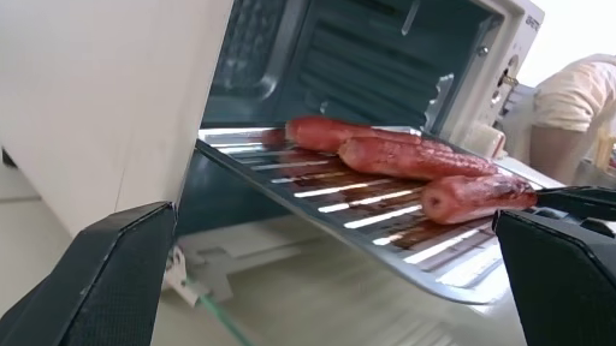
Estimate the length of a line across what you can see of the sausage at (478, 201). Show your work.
True size ≈ 2.0 cm
Endpoints: (476, 178), (480, 216)
Size in the image = sqrt((480 - 476)^2 + (216 - 178)^2) = 38 px
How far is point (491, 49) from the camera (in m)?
0.36
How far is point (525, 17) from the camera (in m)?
0.36
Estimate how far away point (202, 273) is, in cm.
21.4
